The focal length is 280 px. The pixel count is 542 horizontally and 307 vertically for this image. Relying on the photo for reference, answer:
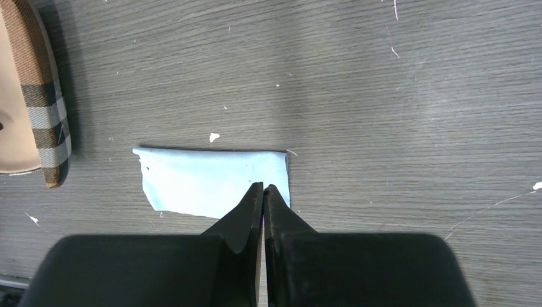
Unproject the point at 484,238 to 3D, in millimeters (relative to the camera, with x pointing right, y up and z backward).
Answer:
(154, -58, -194)

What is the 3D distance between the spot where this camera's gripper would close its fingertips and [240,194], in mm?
89

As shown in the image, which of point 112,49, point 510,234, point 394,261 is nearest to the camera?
point 394,261

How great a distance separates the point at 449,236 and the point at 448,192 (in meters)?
0.037

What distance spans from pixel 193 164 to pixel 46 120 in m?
0.114

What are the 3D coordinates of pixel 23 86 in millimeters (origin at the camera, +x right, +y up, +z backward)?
(-176, 51, -197)

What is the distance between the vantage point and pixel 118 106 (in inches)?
9.45

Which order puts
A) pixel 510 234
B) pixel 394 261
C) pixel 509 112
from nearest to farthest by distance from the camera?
1. pixel 394 261
2. pixel 509 112
3. pixel 510 234

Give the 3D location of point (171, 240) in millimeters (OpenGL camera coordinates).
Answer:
(-12, -10, -34)

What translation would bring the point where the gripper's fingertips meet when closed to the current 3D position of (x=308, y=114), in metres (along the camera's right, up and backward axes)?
(0.032, 0.049, -0.048)

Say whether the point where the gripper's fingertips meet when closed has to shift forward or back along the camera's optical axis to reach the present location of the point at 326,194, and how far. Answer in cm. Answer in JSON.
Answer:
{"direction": "forward", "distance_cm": 6.6}

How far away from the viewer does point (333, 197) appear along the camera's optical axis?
0.215 m

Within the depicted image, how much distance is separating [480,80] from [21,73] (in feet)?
0.997

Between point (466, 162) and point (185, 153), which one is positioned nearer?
point (466, 162)

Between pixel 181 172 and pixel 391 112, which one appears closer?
pixel 391 112

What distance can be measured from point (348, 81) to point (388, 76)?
25mm

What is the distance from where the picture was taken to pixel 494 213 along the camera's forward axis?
0.187 meters

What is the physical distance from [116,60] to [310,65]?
158 mm

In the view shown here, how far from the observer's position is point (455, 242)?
0.659ft

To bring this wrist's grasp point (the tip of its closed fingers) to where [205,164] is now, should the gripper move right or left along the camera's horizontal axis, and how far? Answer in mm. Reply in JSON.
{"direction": "left", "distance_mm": 49}

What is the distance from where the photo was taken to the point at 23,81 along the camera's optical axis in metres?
0.196

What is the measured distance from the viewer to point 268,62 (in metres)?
0.192

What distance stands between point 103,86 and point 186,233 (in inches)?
6.08

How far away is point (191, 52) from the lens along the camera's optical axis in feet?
0.672

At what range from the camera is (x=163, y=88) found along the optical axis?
222 mm

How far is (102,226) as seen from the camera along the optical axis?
0.996 ft
